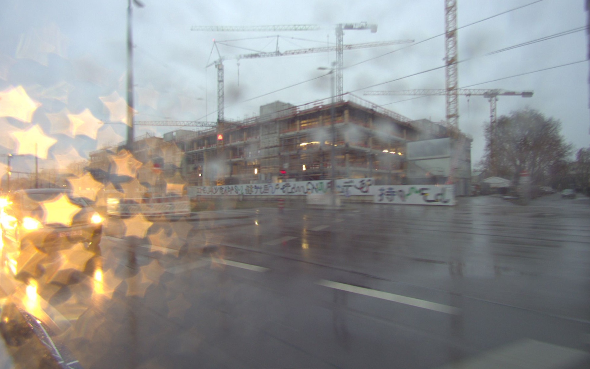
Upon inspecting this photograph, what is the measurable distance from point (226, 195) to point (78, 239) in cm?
4396

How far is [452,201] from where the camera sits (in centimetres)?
3013

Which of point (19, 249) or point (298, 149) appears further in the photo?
point (298, 149)

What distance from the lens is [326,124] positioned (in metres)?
54.6

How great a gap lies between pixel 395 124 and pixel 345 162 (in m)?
21.0

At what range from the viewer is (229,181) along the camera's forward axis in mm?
79622

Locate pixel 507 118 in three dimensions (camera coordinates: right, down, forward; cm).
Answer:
(2084, -608, 2938)

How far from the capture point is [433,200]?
103 ft

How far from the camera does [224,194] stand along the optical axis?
208ft

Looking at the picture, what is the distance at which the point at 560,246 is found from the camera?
26.8 meters

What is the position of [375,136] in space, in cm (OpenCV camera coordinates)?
(1671, -896, 6001)

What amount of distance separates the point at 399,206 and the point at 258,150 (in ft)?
122

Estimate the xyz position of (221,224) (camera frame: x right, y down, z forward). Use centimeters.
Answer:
(-298, 174, 1334)

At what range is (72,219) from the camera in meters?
8.19

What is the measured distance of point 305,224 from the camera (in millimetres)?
12632

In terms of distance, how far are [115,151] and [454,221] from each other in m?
29.4

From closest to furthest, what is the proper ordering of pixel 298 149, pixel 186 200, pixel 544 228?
pixel 186 200
pixel 544 228
pixel 298 149

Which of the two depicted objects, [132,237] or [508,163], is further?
[508,163]

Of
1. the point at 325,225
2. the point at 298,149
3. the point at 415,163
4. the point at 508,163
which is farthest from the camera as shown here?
the point at 298,149

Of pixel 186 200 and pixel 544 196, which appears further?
pixel 544 196

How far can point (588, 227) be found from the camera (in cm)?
2584

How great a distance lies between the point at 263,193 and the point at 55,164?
46363 millimetres

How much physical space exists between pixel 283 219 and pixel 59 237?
375 inches
